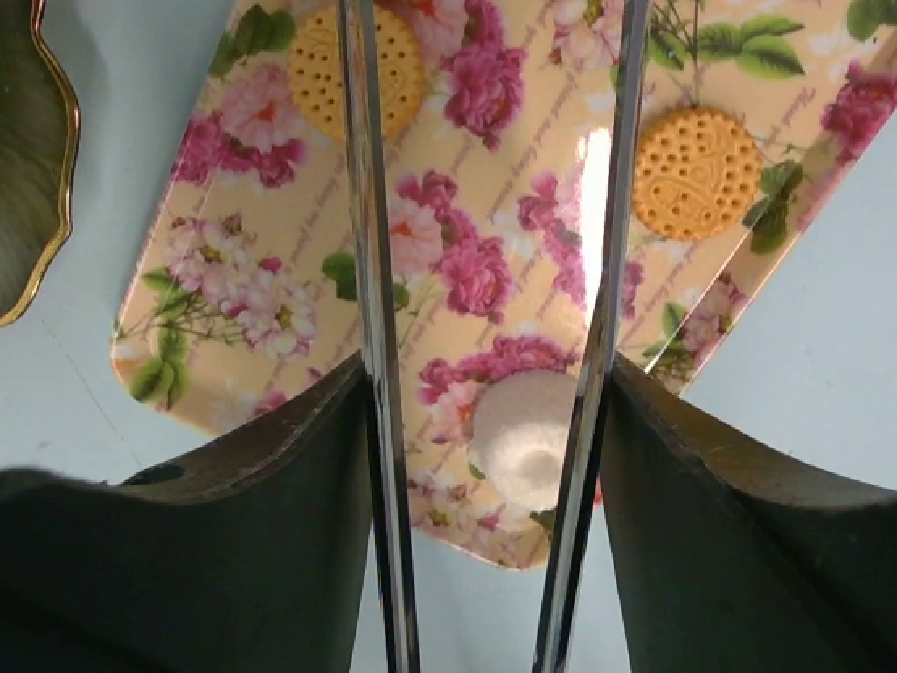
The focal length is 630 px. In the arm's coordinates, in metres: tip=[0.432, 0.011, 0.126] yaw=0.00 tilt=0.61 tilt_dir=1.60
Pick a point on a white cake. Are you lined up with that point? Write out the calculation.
White cake: pixel (526, 439)
Spot straight below the gripper: (496, 258)
Error right in the image ≈ 0.011 m
Error up in the image ≈ -0.067 m
Image right, in the arm's axes = (cos(yaw), sin(yaw)) = (cos(0.00), sin(0.00)) = (1.000, 0.000)
Image up, in the arm's axes = (-sin(yaw), cos(yaw)) = (0.000, 1.000)
Move = error right × image right + error up × image up = 0.011 × (1.000, 0.000) + (-0.067) × (0.000, 1.000) = (0.011, -0.067) m
New position = tip + move = (0.432, 0.011) + (0.011, -0.067) = (0.443, -0.056) m
Distance to move = √(0.011² + (-0.067)²) = 0.068 m
Lined up (within 0.02 m)? 0.068 ≥ 0.02, so no
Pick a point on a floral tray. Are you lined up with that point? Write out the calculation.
Floral tray: pixel (228, 317)
Spot straight below the gripper: (496, 258)
Error right in the image ≈ -0.112 m
Error up in the image ≈ -0.025 m
Image right, in the arm's axes = (cos(yaw), sin(yaw)) = (cos(0.00), sin(0.00)) = (1.000, 0.000)
Image up, in the arm's axes = (-sin(yaw), cos(yaw)) = (0.000, 1.000)
Move = error right × image right + error up × image up = -0.112 × (1.000, 0.000) + (-0.025) × (0.000, 1.000) = (-0.112, -0.025) m
New position = tip + move = (0.432, 0.011) + (-0.112, -0.025) = (0.320, -0.014) m
Distance to move = √((-0.112)² + (-0.025)²) = 0.115 m
Lined up (within 0.02 m)? 0.115 ≥ 0.02, so no
